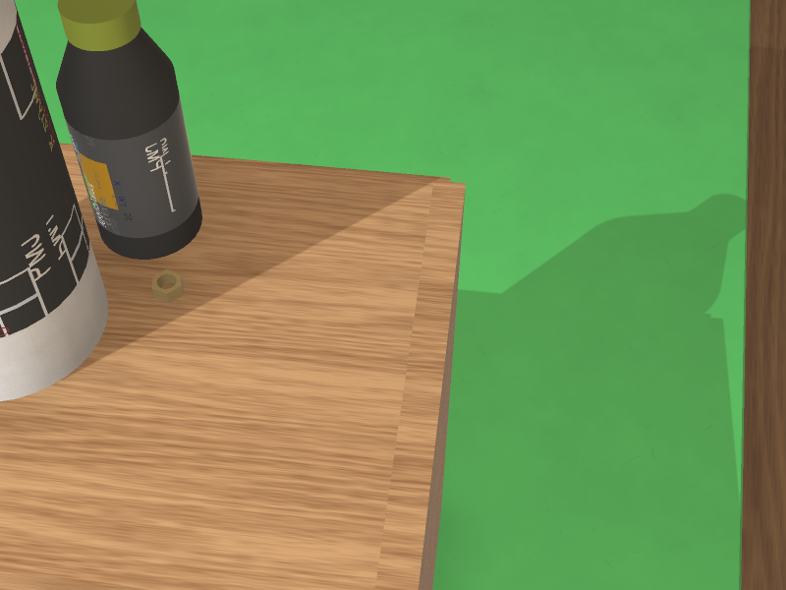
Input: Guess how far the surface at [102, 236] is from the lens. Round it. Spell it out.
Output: Fifty-one centimetres
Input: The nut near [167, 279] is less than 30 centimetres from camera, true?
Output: No
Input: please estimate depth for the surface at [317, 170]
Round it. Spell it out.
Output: Fifty-four centimetres
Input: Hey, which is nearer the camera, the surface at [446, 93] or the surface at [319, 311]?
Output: The surface at [319, 311]
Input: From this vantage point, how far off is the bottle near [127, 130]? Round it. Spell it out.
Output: Forty-four centimetres
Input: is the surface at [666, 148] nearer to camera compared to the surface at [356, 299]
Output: No
